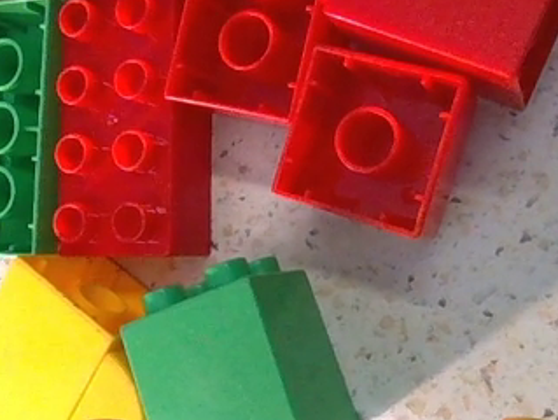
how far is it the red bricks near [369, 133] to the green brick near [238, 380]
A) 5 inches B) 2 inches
B) 2 inches
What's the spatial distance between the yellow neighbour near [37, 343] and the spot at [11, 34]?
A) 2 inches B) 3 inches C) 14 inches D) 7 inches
B) 3 inches
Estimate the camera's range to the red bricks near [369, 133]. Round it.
5 inches
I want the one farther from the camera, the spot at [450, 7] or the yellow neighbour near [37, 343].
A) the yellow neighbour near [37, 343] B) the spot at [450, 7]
A) the yellow neighbour near [37, 343]
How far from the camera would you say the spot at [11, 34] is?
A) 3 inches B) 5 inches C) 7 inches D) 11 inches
C) 7 inches
